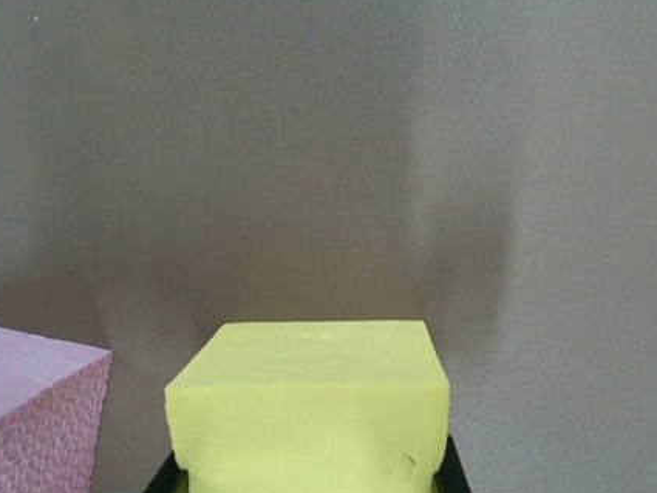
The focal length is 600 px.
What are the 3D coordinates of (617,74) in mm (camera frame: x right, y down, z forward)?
(85, -50, 172)

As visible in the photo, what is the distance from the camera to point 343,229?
182 mm

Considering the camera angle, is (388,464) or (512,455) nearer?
(388,464)

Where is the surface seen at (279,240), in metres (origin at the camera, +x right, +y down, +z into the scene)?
(-0.015, -0.002, 0.184)

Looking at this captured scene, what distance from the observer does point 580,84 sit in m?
0.17

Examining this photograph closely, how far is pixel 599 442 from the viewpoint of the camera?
0.603ft

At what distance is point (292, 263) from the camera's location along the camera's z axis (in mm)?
184

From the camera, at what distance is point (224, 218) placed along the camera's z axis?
0.605 feet

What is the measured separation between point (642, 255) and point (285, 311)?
11.0 centimetres

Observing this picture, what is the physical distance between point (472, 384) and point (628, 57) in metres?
0.11

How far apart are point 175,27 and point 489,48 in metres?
0.09

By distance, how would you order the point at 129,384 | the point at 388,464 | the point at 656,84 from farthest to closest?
the point at 129,384
the point at 656,84
the point at 388,464

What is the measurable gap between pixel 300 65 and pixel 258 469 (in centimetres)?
11.2

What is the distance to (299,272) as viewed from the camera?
18.5 centimetres

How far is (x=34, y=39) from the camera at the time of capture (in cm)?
18.2

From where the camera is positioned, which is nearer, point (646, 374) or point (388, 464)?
point (388, 464)

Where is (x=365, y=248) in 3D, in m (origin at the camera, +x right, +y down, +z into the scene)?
(0.011, 0.001, 0.182)

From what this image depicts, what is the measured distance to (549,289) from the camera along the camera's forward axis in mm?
180

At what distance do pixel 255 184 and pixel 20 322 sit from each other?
3.44 inches

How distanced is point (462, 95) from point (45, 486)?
0.528 feet

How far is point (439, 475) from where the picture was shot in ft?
0.44

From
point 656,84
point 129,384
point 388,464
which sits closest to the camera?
point 388,464

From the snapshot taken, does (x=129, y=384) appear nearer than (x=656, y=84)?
No
